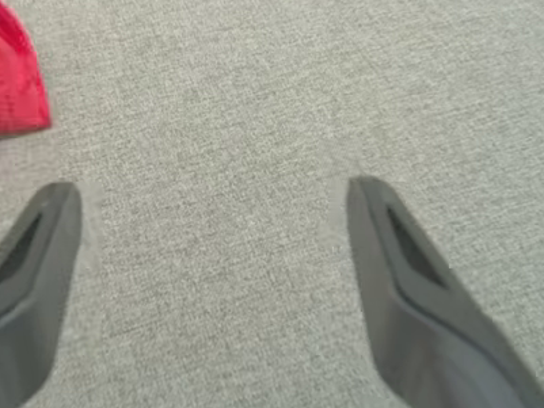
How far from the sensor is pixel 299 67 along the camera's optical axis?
0.24 meters

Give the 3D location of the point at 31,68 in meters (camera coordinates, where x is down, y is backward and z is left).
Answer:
(-0.046, -0.220, 0.083)

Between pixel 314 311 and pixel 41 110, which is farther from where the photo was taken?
pixel 41 110

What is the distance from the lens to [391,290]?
8.8 centimetres

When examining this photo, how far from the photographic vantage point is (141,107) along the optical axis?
8.96 inches

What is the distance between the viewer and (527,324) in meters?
0.20

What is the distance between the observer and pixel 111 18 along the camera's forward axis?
0.843 feet

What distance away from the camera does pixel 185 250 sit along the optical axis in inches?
7.76

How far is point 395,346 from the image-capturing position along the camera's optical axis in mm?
89

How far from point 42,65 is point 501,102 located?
0.17 metres

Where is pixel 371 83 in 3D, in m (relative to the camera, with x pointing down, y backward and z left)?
(-0.043, -0.241, -0.035)

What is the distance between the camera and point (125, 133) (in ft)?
0.72

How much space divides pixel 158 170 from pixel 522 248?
4.42 inches

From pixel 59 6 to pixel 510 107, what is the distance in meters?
0.18

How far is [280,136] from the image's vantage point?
0.22m

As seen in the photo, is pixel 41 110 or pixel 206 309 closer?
pixel 206 309

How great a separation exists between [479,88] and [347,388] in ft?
0.39

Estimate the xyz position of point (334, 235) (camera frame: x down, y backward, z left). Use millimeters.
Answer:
(9, -205, -18)

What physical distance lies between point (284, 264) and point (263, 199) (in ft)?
0.07

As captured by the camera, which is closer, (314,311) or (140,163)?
(314,311)

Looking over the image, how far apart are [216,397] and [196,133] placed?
8.7 centimetres
